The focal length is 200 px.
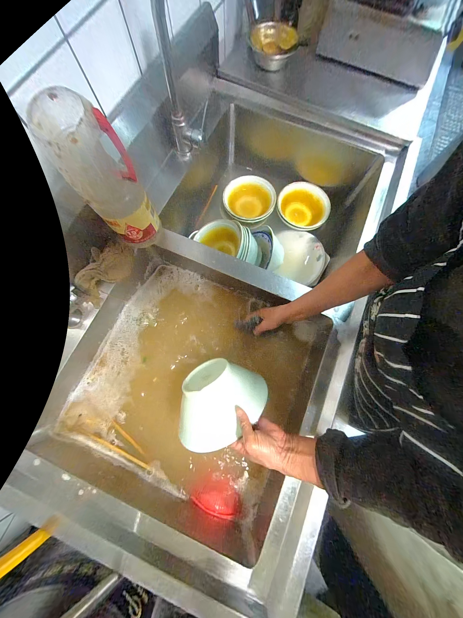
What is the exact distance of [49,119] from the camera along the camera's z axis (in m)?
0.303

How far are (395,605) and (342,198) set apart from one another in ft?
3.333

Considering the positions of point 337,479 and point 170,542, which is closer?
point 337,479

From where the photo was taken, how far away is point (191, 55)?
22.25 inches

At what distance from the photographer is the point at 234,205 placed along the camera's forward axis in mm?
828

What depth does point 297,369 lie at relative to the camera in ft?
1.761

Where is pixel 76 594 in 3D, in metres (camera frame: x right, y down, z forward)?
(-0.383, 0.706, 0.502)

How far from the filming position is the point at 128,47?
40.9 centimetres

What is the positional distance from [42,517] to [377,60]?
1.419 m

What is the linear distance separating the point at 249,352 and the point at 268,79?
0.837 m

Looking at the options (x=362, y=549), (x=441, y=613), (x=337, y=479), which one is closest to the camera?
(x=337, y=479)

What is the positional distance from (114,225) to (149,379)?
37.0cm

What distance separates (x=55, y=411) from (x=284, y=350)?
586mm

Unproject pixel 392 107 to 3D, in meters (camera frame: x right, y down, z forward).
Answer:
(0.497, -0.624, 0.627)

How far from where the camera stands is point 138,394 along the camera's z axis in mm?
514

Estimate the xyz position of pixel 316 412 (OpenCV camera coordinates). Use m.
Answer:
(0.181, 0.218, 0.429)

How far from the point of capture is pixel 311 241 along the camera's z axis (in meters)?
0.756

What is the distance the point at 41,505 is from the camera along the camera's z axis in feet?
1.193

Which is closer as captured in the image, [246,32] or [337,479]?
[337,479]

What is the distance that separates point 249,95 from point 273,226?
0.391 m

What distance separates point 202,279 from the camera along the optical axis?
1.955 ft

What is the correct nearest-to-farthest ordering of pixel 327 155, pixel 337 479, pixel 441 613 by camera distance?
pixel 337 479
pixel 441 613
pixel 327 155
